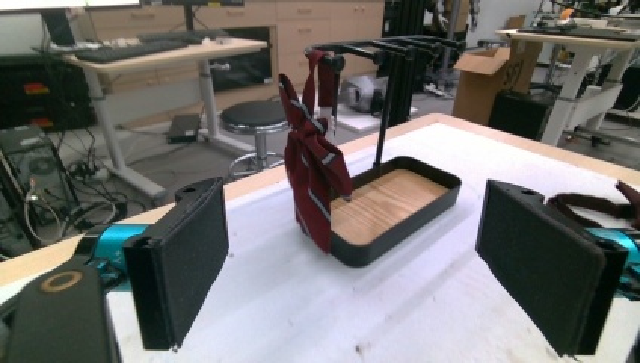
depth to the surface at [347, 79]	2.597 m
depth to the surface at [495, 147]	0.573 m
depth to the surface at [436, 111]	2.785 m
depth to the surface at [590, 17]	2.100 m
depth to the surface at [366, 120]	2.448 m
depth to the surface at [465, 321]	0.269 m
